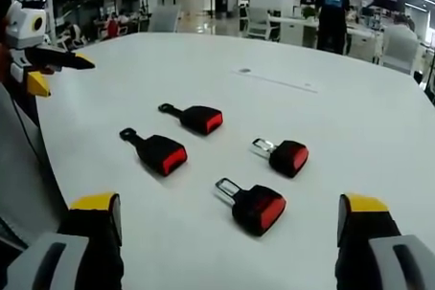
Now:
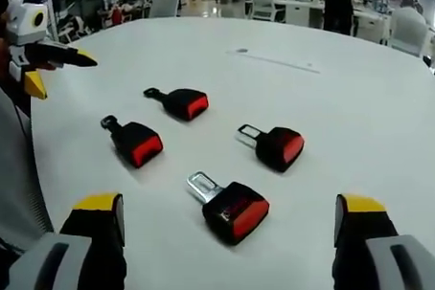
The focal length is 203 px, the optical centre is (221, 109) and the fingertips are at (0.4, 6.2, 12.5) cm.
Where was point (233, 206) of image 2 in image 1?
[258, 204]
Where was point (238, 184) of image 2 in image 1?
[260, 186]
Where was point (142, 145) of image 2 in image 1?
[170, 156]
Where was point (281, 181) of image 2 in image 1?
[292, 185]
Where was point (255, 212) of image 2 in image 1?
[276, 209]
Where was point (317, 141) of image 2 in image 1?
[319, 152]
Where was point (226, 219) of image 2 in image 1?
[254, 214]
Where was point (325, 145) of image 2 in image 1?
[325, 155]
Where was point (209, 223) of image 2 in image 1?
[237, 219]
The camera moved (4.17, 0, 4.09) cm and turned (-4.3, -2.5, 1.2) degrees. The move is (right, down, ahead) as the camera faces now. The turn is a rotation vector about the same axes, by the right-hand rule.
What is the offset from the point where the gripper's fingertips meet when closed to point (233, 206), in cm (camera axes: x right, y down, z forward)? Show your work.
Same point in image 1: (258, 204)
Lens distortion: too large to triangulate
Depth by eye ≈ 16.5 cm
Right of the camera ≈ 1.1 cm
Down from the camera ≈ 8.6 cm
From the fingertips = (right, down, depth) − fingertips = (1.1, 8.6, 16.5) − (0.4, 6.2, 12.5) = (0.7, 2.4, 4.0) cm
If I closed now, would that point be between the fingertips? no
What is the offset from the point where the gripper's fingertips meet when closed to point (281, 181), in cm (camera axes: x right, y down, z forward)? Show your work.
Same point in image 1: (292, 185)
Lens distortion: too large to triangulate
Depth by eye ≈ 22.0 cm
Right of the camera ≈ 7.0 cm
Down from the camera ≈ 8.5 cm
From the fingertips = (right, down, depth) − fingertips = (7.0, 8.5, 22.0) − (0.4, 6.2, 12.5) = (6.6, 2.3, 9.5) cm
If I closed now, would that point be between the fingertips? no
